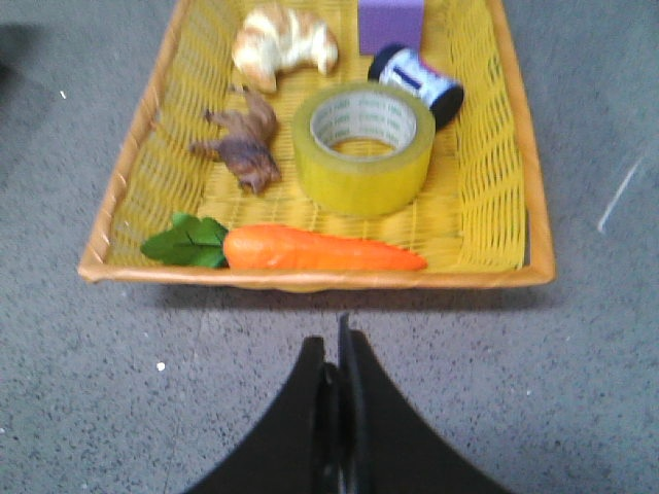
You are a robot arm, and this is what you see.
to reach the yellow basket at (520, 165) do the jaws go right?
Yes
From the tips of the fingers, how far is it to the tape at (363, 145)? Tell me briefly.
Distance from the claw tips to the tape at (363, 145) is estimated at 0.35 m.
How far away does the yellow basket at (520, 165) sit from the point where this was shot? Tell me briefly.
In camera coordinates, the yellow basket at (520, 165) has a depth of 0.35 m.
